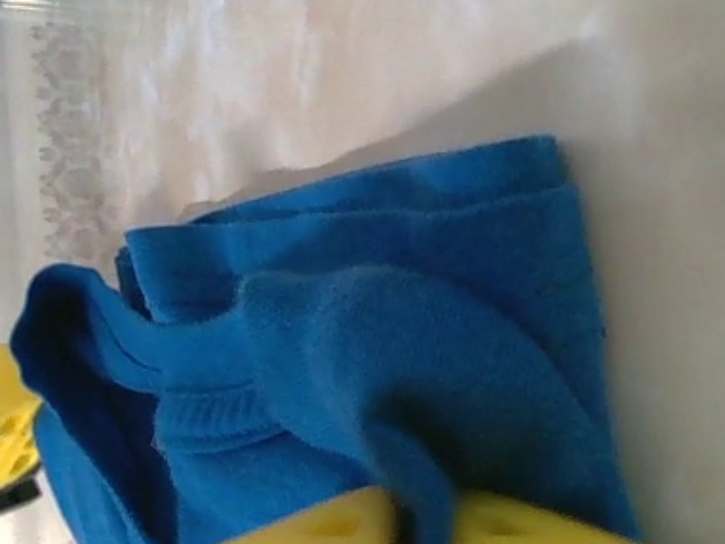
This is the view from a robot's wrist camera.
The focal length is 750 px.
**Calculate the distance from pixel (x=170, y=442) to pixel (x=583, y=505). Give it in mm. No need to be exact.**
94

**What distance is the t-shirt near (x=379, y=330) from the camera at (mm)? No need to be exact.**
92

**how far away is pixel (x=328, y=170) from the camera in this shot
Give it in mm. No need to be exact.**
151

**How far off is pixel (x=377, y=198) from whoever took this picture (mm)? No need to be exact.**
123

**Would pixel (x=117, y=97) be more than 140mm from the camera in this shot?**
Yes

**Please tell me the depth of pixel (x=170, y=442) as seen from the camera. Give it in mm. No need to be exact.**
157

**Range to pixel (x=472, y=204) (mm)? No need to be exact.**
103

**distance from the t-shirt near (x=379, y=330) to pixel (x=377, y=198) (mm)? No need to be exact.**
37

